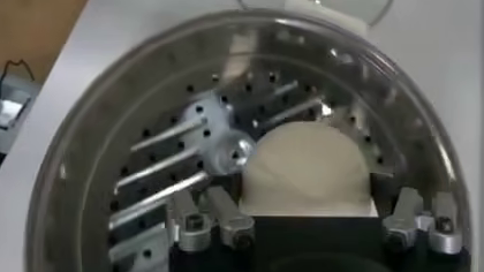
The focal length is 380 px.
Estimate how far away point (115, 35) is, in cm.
52.7
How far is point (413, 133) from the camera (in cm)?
31.3
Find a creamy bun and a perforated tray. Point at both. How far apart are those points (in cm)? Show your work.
Creamy bun: at (304, 170), depth ≈ 23.2 cm
Perforated tray: at (164, 166), depth ≈ 31.9 cm
Offset across the image ≈ 11.5 cm
Depth offset = 31.9 - 23.2 = 8.7 cm
Straight-line distance = √(offset across the image² + depth offset²) = √(11.5² + 8.7²) = 14.4 cm
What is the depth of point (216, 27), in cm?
29.9
